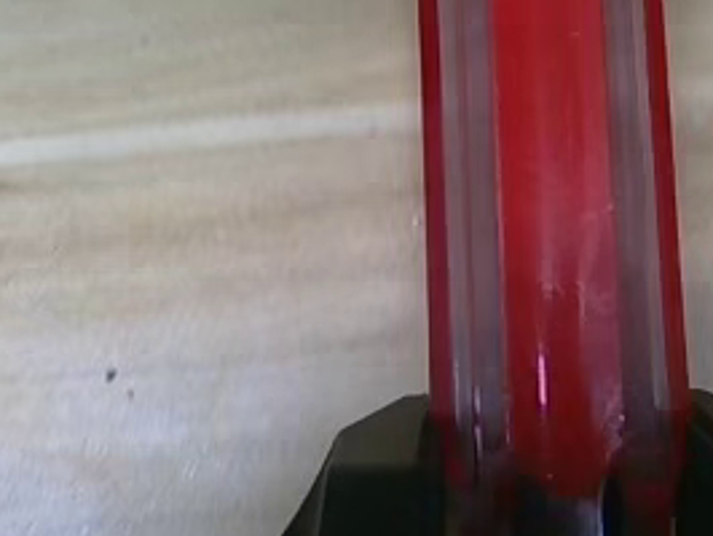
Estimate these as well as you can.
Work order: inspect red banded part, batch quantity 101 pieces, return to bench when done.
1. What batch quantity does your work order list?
101 pieces
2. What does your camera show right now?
A long red object with greyish translucent bands along its length is between the dark gripper fingers, over a pale wood-like surface.
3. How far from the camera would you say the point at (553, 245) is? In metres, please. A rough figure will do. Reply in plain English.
About 0.09 metres.
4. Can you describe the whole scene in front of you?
A pale, wood-grained surface fills most of the view, with a lighter streak running across it and a couple of small dark specks. On the right, a shiny red object with greyish bands runs from the top edge down to the bottom. Dark gripper fingers show at the bottom, on either side of it.
